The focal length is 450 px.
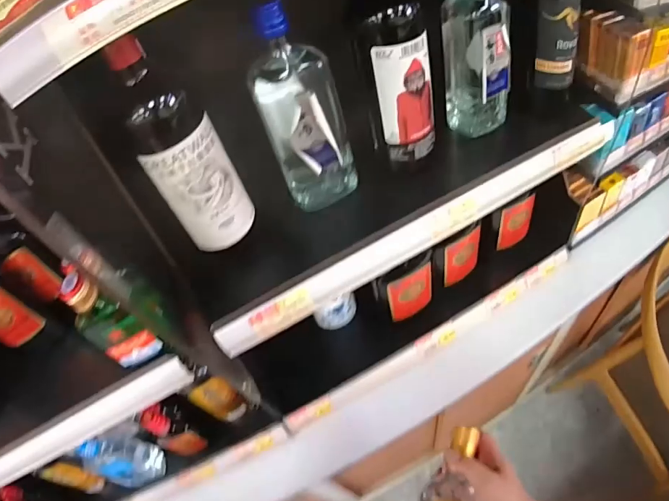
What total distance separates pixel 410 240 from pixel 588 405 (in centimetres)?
115.7

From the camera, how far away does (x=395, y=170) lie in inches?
19.76

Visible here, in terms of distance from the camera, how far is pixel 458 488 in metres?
0.441

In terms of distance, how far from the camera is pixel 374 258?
0.445 metres

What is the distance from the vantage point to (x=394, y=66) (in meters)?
0.370

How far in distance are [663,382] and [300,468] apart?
0.721 metres

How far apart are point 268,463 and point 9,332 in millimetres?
434

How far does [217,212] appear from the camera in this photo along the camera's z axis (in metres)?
0.416

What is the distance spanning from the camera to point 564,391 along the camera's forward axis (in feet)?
4.160

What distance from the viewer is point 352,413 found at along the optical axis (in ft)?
2.167

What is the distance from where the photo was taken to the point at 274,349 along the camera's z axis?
2.361 feet

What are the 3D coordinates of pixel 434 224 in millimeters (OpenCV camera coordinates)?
(105, -29, 458)

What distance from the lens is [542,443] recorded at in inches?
47.67

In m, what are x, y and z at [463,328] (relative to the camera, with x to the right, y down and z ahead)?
(0.211, 0.124, 0.692)

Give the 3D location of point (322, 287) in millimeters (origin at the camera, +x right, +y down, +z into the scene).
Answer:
(-12, 36, 435)
